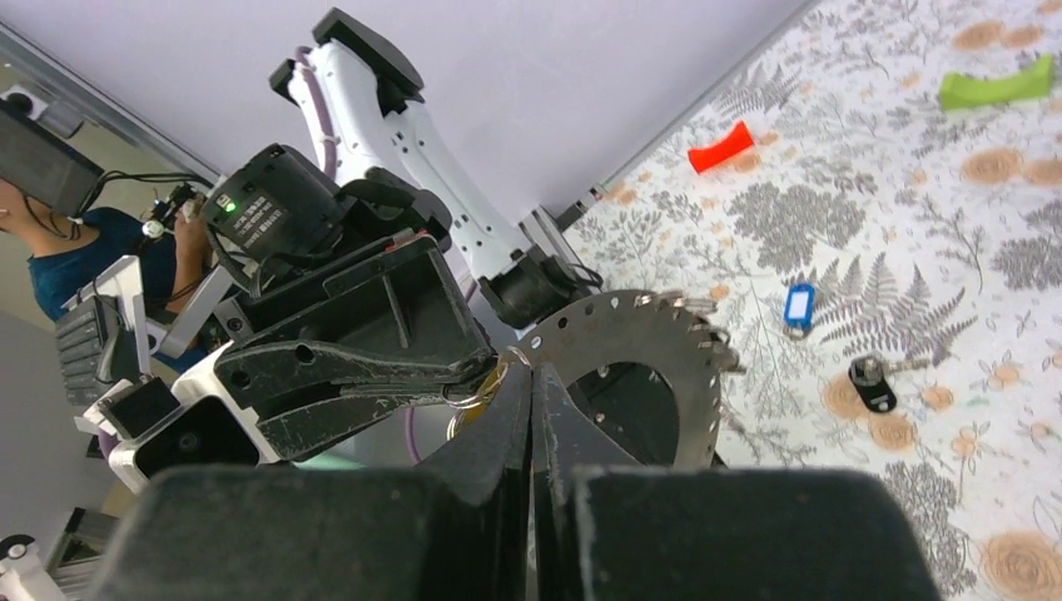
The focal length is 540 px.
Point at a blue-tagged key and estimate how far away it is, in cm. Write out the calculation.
Position in the image: (802, 291)
Edge pixels: (795, 336), (801, 283)
Size in pixels = sqrt((801 - 795)^2 + (336 - 283)^2) = 53 px
Physical size ≈ 5.1 cm
Depth = focal length * physical size / size in pixels = 540 * 5.1 / 53 = 52.0 cm
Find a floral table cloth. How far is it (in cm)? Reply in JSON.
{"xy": [887, 200], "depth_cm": 50.3}
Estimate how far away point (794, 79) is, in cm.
67.7
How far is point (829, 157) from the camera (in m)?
0.57
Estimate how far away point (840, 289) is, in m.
0.48
